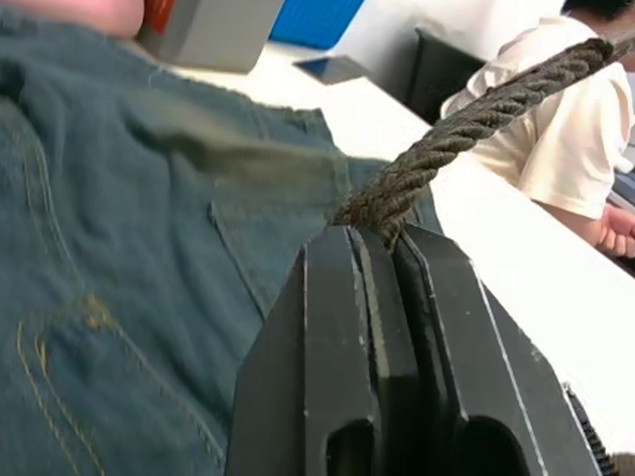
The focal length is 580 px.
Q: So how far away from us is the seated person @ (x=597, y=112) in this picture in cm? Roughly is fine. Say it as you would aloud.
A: Ninety-three centimetres
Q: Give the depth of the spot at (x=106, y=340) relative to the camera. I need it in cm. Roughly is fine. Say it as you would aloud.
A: Twenty-two centimetres
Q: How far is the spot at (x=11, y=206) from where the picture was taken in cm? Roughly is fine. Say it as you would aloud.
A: Twenty-six centimetres
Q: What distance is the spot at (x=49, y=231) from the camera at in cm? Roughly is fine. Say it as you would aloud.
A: Twenty-six centimetres
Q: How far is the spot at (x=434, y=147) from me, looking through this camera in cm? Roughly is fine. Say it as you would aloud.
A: Nine centimetres
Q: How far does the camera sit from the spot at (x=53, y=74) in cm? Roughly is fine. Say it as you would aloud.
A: Thirty-three centimetres
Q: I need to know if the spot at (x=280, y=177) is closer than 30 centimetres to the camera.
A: No
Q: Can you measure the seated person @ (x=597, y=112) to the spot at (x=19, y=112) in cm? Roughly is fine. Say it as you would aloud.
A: Eighty-eight centimetres
